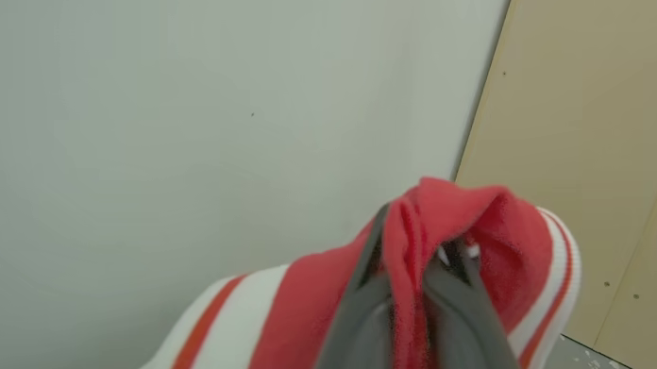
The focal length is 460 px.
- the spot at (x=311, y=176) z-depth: 94cm.
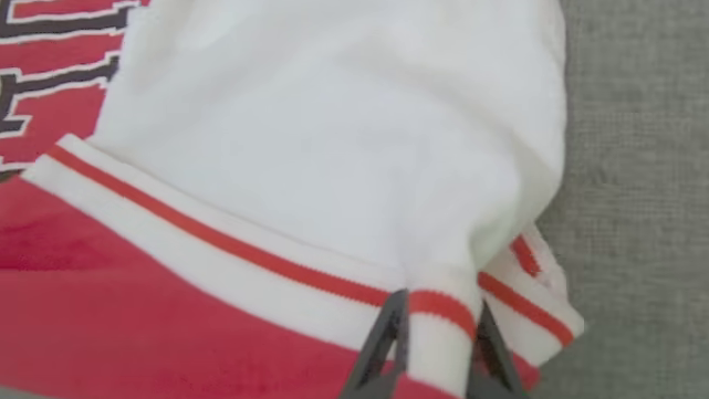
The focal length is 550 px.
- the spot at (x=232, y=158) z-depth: 15cm.
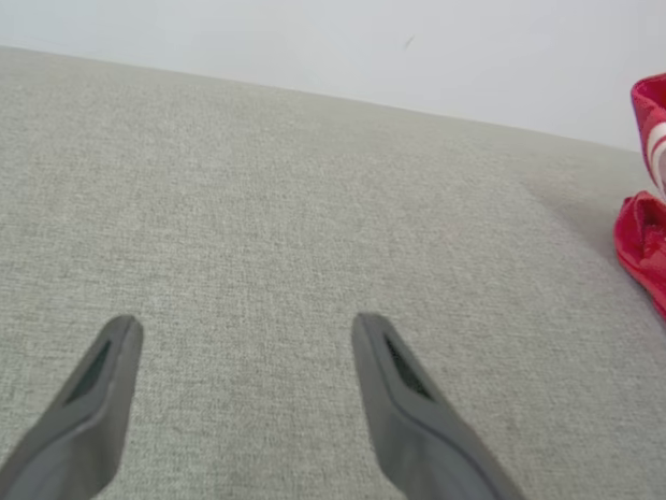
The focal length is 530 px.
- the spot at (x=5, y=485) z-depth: 6cm.
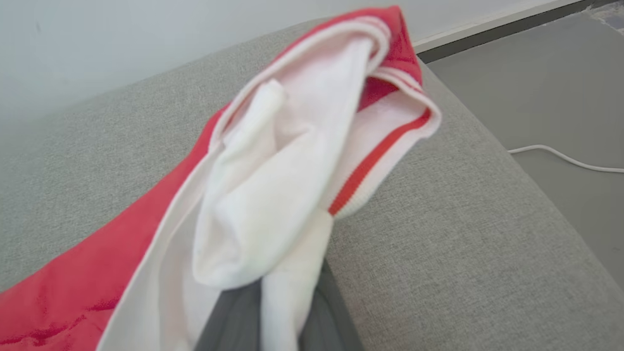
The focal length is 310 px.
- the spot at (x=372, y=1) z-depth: 60cm.
